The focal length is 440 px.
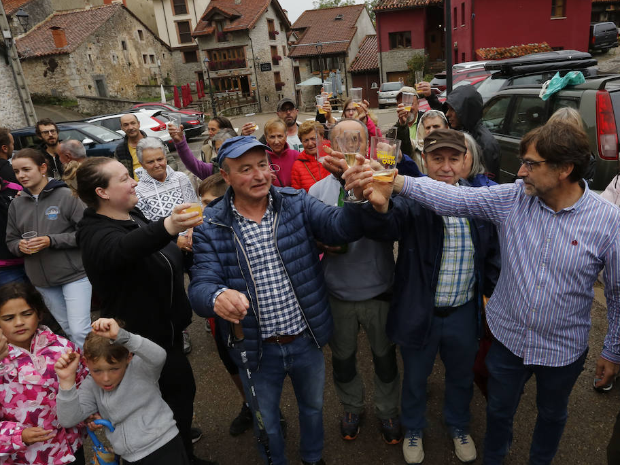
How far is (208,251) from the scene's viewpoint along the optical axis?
2.43 metres

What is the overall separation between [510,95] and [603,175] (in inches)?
96.5

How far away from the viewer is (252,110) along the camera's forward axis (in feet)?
126

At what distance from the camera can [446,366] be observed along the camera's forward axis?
8.96 ft

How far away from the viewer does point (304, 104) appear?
38080 mm

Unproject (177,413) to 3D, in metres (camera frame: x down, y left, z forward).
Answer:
(1.11, 0.80, 2.79)

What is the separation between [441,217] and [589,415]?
6.43 ft

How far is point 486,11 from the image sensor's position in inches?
981

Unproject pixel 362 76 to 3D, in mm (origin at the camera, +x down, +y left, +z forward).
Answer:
(-13574, -4722, 38351)

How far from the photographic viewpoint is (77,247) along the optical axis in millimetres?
3816

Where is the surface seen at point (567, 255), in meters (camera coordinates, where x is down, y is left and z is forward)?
(0.11, -1.24, 2.01)

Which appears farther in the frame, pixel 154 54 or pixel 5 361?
pixel 154 54

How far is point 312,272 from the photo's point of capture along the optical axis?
99.0 inches

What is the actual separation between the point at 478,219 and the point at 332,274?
959mm

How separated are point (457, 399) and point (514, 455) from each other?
56 centimetres

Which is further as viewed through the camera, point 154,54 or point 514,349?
point 154,54

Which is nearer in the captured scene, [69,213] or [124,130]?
[69,213]

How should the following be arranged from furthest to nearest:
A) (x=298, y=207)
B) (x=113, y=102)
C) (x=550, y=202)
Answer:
(x=113, y=102), (x=298, y=207), (x=550, y=202)

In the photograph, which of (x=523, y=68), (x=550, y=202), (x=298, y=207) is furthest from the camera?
(x=523, y=68)

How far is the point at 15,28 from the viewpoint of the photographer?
101 ft

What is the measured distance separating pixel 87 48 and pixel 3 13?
1730 centimetres

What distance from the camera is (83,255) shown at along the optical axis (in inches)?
102

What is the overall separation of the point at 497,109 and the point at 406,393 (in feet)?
16.7
